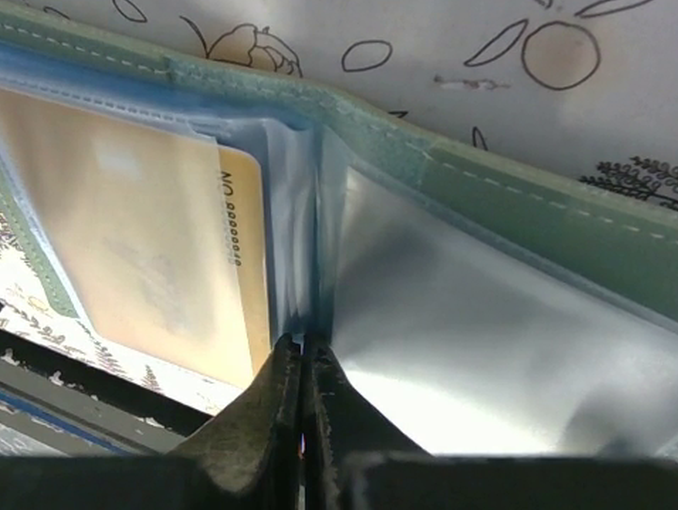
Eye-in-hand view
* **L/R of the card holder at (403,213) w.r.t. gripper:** right
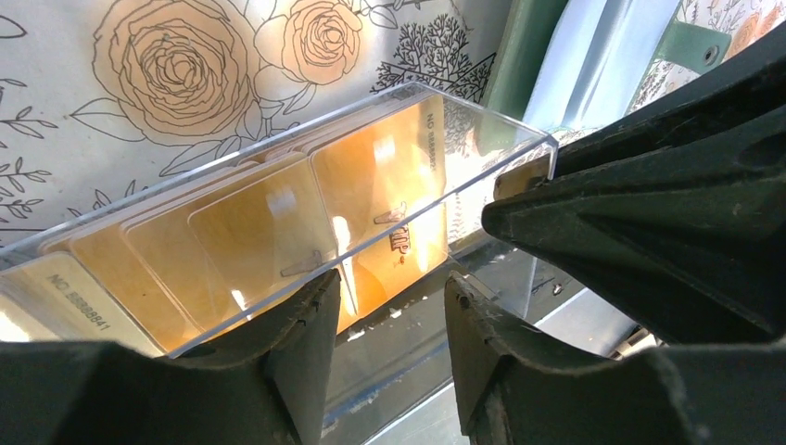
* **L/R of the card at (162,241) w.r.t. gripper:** left
